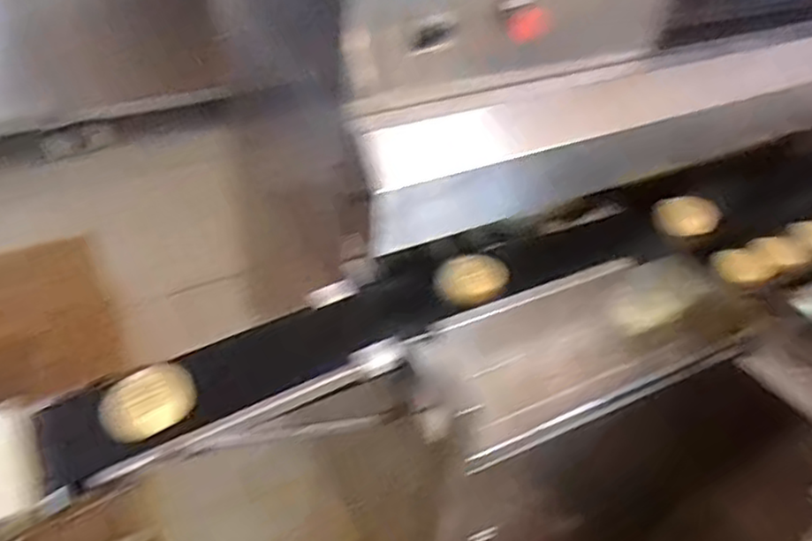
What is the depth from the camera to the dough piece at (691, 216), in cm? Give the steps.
Edge pixels: (653, 220), (721, 211)
Actual size across the line of sight: about 10.8 cm
Size in the image = sqrt((721 - 653)^2 + (220 - 211)^2) = 69 px
Focal length: about 700 px
Distance from the camera = focal length * actual size / size in the image = 700 * 10.8 / 69 = 109.6 cm
